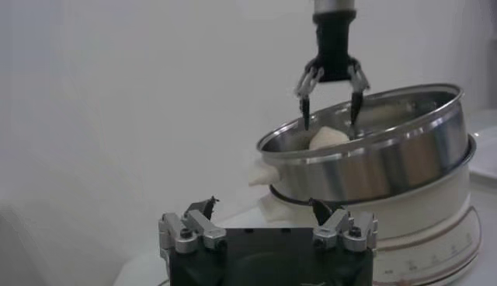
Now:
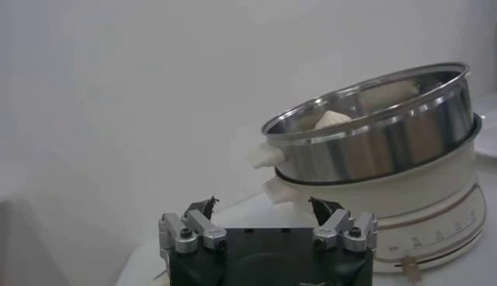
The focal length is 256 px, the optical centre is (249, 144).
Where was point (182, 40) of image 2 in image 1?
[179, 53]
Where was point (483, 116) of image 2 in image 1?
[477, 135]
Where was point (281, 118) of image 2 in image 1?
[276, 133]
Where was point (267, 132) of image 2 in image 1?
[262, 148]
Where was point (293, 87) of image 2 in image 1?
[290, 100]
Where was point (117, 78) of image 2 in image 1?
[113, 88]
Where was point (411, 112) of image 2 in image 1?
[407, 135]
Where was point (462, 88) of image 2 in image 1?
[456, 111]
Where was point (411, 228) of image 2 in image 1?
[407, 251]
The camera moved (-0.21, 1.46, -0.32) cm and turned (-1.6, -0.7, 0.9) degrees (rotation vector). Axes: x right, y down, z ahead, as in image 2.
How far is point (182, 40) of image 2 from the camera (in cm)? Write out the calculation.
In image 1: (179, 53)
Lens distortion: small
Corrected for the turn = (179, 53) rotated by (1.6, 0.7, -0.9) degrees = (180, 46)
Shift in y = 46 - 40 = 6 px, too small to triangulate
Estimated depth ≈ 61.2 cm
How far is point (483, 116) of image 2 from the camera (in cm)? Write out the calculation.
In image 1: (477, 135)
Lens distortion: small
Corrected for the turn = (477, 135) rotated by (1.6, 0.7, -0.9) degrees = (483, 124)
Shift in y = 124 - 116 = 8 px, too small to triangulate
Estimated depth ≈ 64.9 cm
